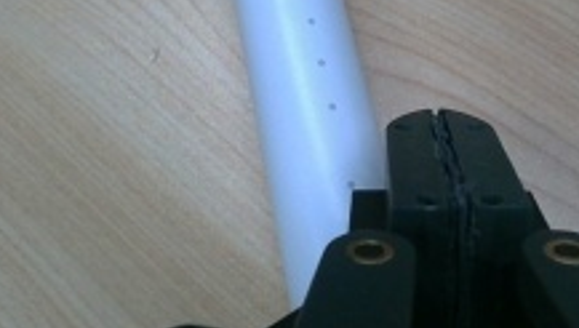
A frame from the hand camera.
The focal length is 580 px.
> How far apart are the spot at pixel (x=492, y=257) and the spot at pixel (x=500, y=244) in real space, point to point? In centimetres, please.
0.2 centimeters.
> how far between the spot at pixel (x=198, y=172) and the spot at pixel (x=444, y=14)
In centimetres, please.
7.2 centimeters.
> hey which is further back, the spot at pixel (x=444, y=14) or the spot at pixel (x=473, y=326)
The spot at pixel (x=444, y=14).
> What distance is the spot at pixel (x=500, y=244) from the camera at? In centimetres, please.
7.4 centimeters.
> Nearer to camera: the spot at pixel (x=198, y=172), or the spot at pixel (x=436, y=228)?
The spot at pixel (x=436, y=228).
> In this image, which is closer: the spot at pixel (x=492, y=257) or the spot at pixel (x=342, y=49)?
The spot at pixel (x=492, y=257).
